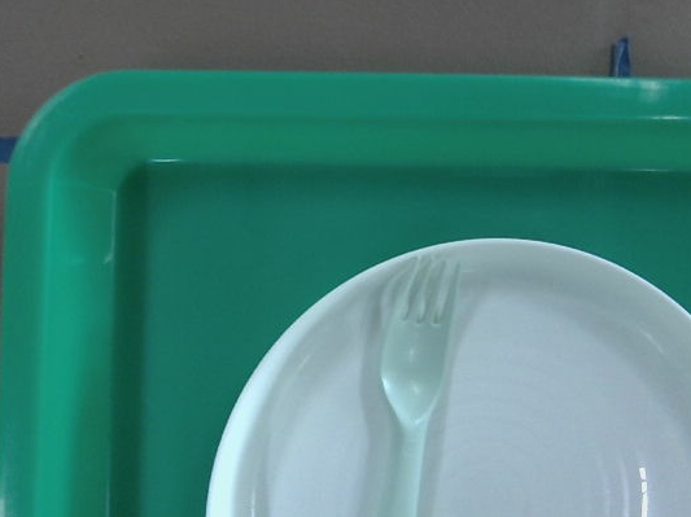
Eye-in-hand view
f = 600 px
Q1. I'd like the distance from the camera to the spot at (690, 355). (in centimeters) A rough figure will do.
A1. 21 cm

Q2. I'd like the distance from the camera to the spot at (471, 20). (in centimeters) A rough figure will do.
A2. 22 cm

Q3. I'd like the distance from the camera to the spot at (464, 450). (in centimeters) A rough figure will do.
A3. 22 cm

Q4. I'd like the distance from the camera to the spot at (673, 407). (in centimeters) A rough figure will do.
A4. 21 cm

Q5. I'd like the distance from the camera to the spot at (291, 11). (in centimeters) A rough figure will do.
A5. 22 cm

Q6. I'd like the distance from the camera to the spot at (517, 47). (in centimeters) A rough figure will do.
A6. 22 cm

